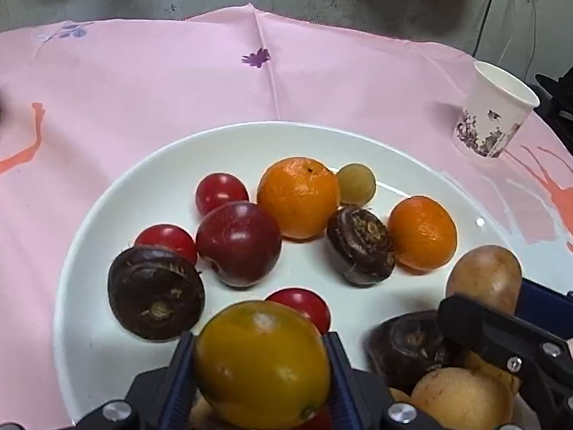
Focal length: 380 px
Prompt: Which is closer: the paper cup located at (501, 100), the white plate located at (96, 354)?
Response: The white plate sits closer.

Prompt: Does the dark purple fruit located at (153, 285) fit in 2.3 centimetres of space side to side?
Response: no

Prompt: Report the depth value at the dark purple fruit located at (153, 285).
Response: About 14.6 centimetres from the camera.

